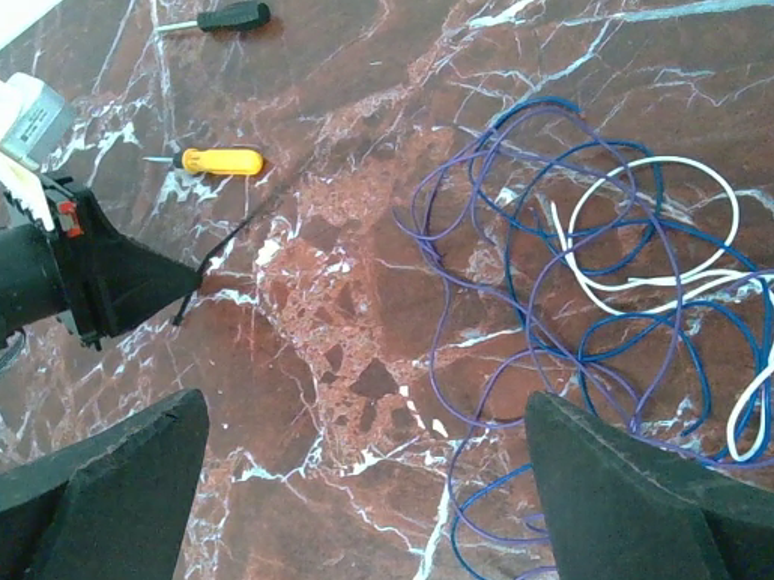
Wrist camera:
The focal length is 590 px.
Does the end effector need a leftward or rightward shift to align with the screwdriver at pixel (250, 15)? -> left
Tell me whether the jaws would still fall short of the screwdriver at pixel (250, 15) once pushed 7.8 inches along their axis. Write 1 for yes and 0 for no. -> 1
